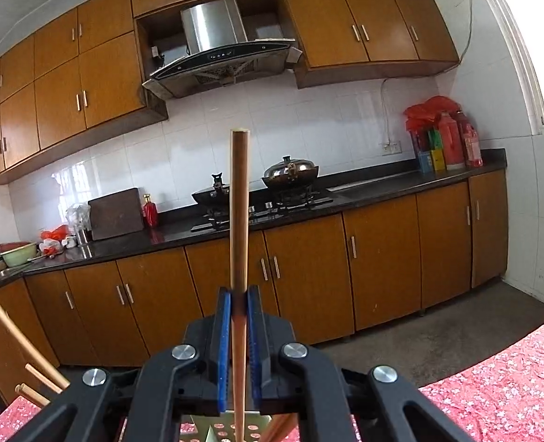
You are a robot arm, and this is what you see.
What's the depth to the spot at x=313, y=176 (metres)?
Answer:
1.5 metres.
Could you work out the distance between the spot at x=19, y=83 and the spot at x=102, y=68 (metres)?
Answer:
0.8 metres.
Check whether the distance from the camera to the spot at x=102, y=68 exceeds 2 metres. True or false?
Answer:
False.
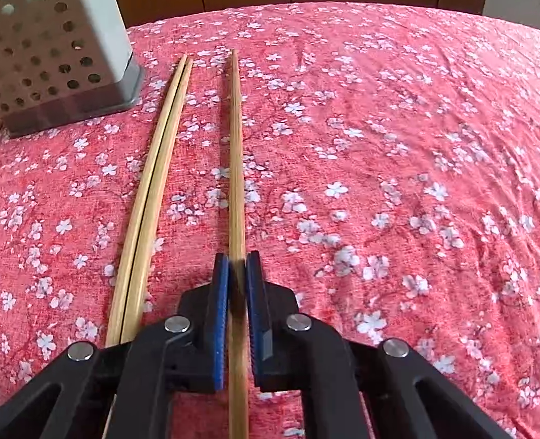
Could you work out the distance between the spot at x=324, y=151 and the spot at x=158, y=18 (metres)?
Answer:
1.3 metres.
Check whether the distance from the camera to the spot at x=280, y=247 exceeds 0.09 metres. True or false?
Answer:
True.
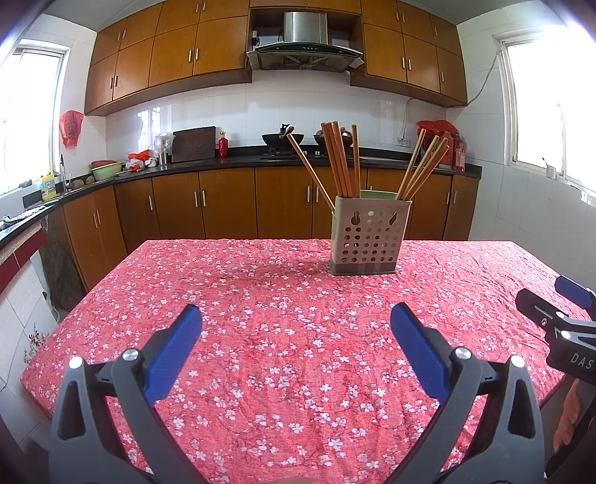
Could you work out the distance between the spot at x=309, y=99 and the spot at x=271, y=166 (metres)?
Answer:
0.9 metres.
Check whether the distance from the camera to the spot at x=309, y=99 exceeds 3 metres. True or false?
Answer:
False.
